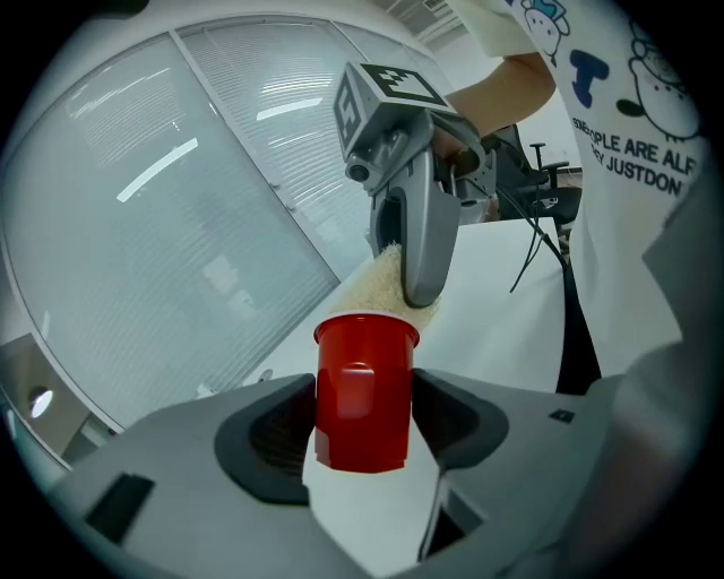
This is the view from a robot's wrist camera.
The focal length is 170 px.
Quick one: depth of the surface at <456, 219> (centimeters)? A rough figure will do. The surface at <456, 219> sits about 9 centimeters away.
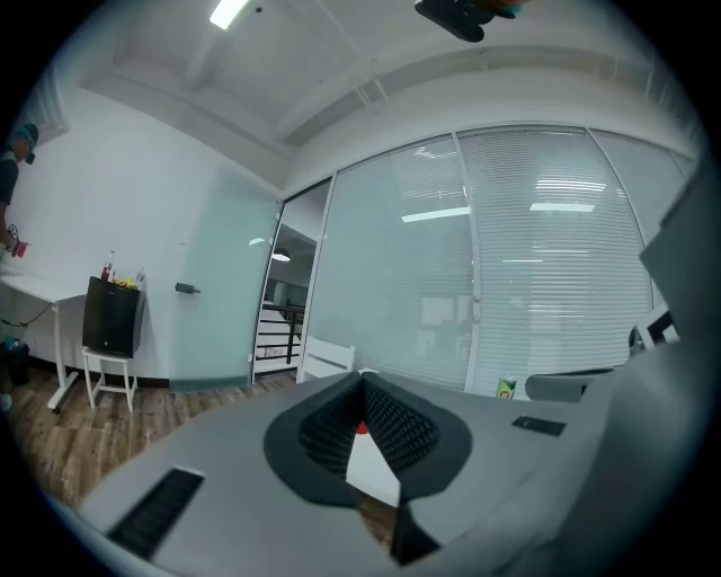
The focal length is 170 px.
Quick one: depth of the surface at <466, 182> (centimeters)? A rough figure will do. The surface at <466, 182> sits about 80 centimeters away.
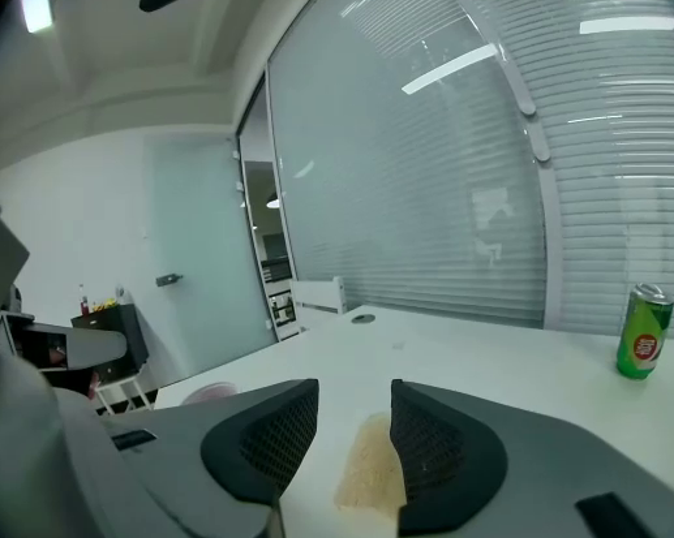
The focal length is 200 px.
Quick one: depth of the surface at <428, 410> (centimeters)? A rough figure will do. The surface at <428, 410> sits about 6 centimeters away.
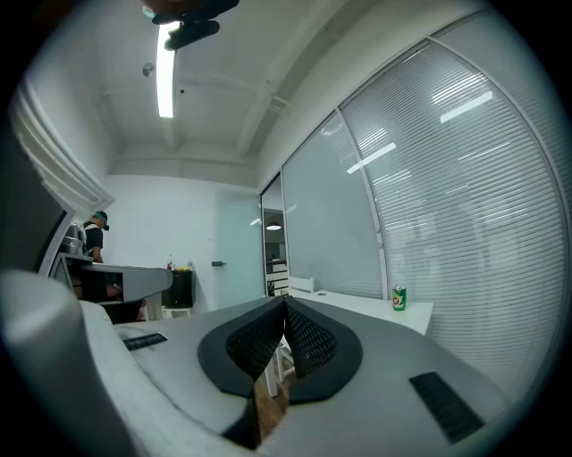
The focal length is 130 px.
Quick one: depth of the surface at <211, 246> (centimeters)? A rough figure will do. The surface at <211, 246> sits about 196 centimeters away.
